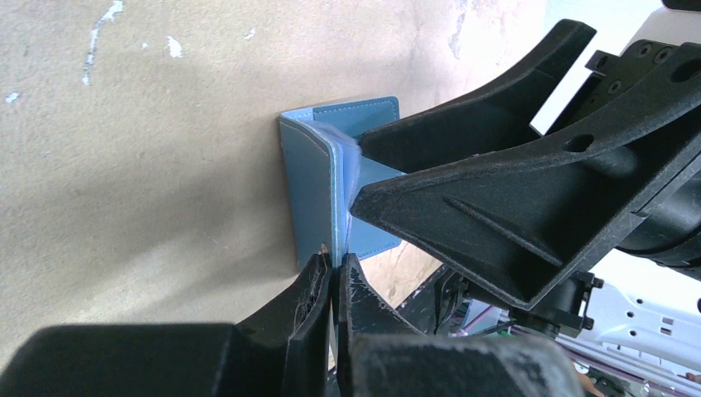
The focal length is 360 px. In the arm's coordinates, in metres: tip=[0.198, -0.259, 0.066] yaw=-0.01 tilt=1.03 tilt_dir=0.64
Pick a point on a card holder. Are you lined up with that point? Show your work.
Card holder: at (310, 186)
Spot straight below the gripper: (245, 229)
Error right in the image ≈ 0.008 m
Error up in the image ≈ 0.028 m
Image right, in the arm's axes = (cos(yaw), sin(yaw)) = (cos(-0.01), sin(-0.01)) = (1.000, -0.010)
Image up, in the arm's axes = (-sin(yaw), cos(yaw)) = (0.010, 1.000)
Move = error right × image right + error up × image up = 0.008 × (1.000, -0.010) + 0.028 × (0.010, 1.000) = (0.008, 0.028) m
Goal = tip + move = (0.198, -0.259) + (0.008, 0.028) = (0.206, -0.231) m
Distance to move = √(0.008² + 0.028²) = 0.029 m
Lined up (within 0.02 m)? 0.029 ≥ 0.02, so no
